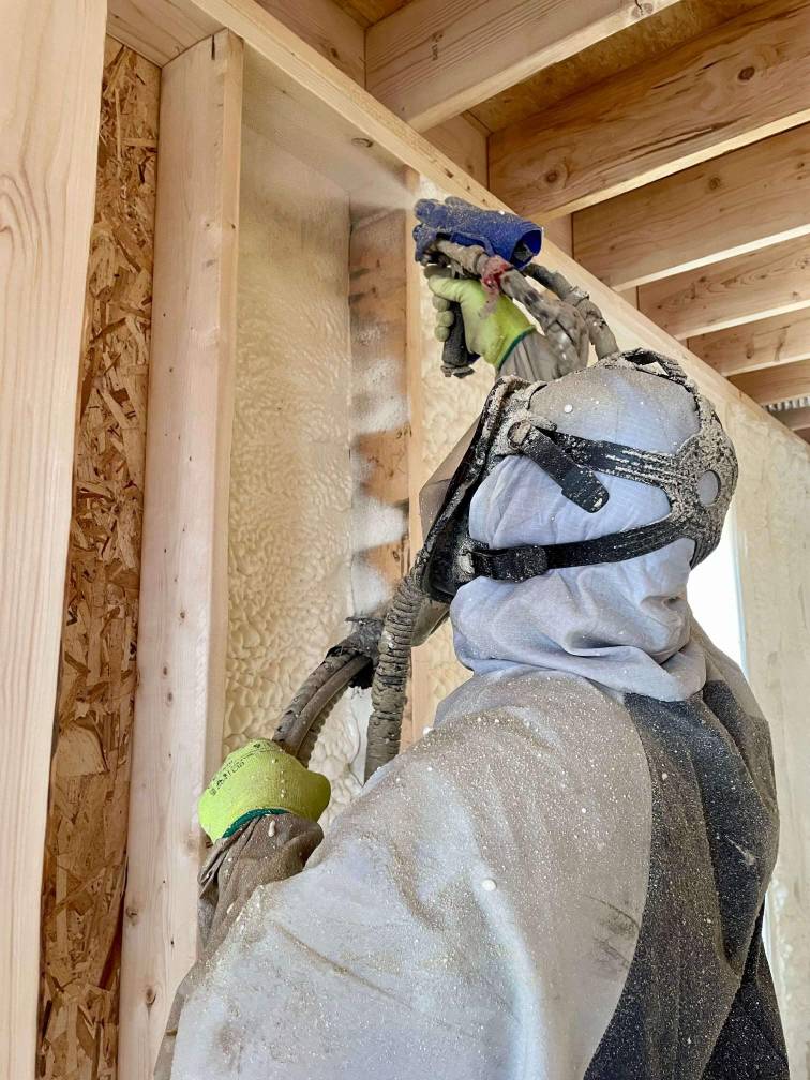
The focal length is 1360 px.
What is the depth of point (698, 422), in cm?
106.3
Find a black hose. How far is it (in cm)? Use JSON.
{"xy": [393, 672], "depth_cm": 125.4}
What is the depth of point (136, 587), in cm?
144.6
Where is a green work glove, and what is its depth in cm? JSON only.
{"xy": [260, 789], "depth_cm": 111.8}
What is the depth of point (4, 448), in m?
1.121
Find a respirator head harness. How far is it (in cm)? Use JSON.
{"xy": [579, 483], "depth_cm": 103.9}
